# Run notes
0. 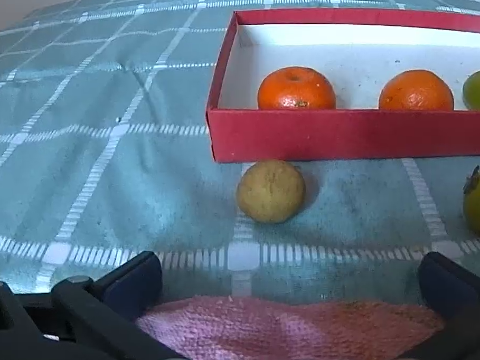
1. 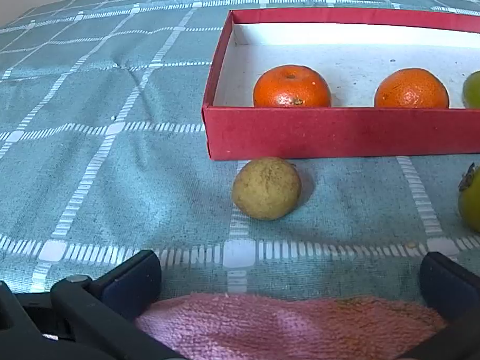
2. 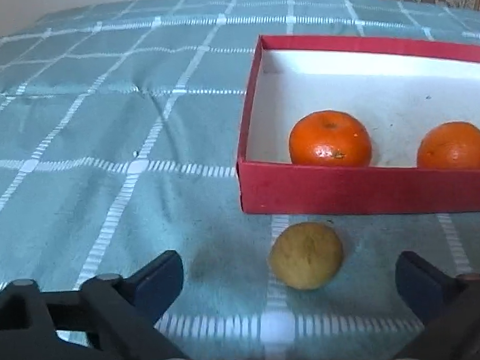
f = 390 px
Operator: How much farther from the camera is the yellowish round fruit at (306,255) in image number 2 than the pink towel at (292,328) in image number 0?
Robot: 37 millimeters
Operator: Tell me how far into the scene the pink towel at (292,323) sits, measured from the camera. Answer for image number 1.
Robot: 117 millimeters
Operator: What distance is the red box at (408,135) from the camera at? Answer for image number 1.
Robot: 208 millimeters
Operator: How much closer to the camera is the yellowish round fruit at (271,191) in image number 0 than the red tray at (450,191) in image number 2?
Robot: 26 millimeters
